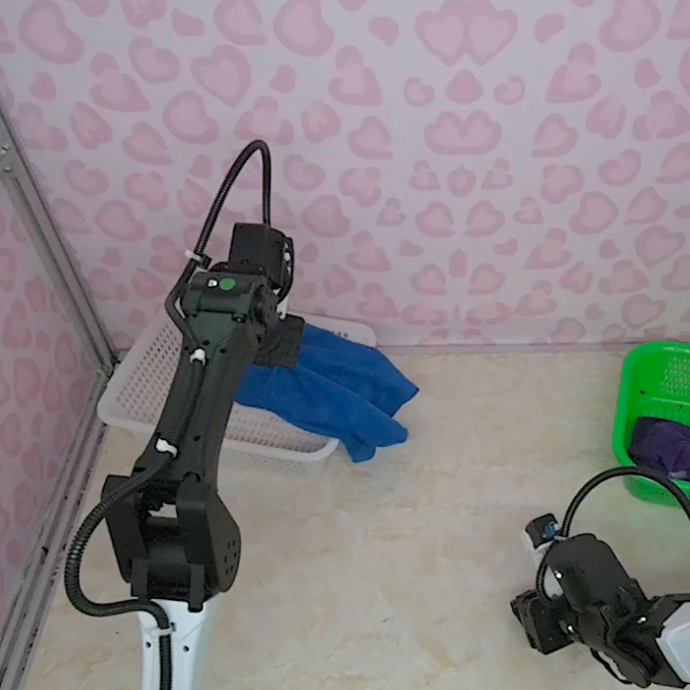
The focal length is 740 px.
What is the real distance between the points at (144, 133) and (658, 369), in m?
0.789
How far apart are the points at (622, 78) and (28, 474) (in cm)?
97.0
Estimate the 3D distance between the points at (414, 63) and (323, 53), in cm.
11.2
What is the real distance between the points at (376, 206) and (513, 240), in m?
0.213
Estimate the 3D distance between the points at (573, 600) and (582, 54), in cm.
65.3
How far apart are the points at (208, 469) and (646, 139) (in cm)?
73.3
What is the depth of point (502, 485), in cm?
106.5
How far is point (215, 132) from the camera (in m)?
0.979
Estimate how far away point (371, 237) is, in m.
1.105
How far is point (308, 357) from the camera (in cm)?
102.7
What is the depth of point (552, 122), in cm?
97.3
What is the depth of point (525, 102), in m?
0.951
